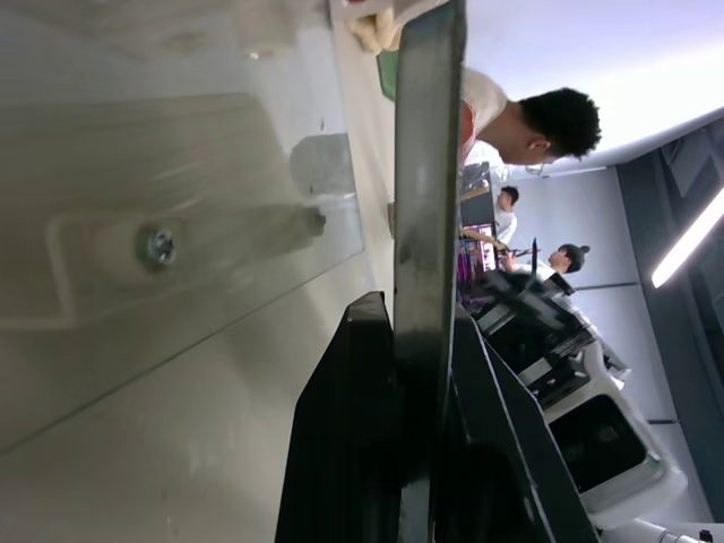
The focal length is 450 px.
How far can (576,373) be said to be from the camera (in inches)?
7.63

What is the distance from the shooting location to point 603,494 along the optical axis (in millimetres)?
179

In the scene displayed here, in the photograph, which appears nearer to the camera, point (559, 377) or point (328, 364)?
point (328, 364)

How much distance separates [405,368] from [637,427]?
0.164m

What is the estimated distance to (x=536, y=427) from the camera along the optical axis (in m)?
0.062

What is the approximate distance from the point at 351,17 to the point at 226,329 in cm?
29.4

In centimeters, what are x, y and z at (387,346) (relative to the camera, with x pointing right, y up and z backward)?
(0.4, -1.1, -6.9)

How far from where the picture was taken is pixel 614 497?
0.579 feet

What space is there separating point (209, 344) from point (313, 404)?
0.074 meters

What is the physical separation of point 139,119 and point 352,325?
0.081 meters

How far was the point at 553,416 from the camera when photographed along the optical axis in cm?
19.2

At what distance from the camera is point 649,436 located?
178 millimetres

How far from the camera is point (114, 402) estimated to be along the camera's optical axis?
9.8cm

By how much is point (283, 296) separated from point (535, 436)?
0.123 m

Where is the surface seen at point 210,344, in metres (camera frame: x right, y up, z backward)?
(-0.043, -0.021, -0.128)

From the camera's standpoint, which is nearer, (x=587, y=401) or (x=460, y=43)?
(x=460, y=43)

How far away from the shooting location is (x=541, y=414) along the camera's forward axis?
6.4 centimetres

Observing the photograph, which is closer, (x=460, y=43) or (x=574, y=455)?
(x=460, y=43)

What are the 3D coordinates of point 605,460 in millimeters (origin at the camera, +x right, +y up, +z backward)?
(101, -78, -183)

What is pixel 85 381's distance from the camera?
0.093 m
